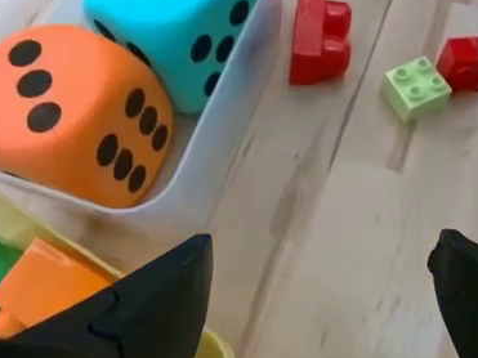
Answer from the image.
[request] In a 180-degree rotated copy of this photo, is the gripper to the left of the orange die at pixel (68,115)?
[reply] Yes.
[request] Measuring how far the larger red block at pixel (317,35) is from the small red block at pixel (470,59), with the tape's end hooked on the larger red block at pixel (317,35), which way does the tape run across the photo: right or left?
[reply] Right.
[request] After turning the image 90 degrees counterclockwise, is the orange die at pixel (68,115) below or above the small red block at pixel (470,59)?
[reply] Below.
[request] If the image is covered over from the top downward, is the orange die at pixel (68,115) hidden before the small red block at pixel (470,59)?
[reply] No.
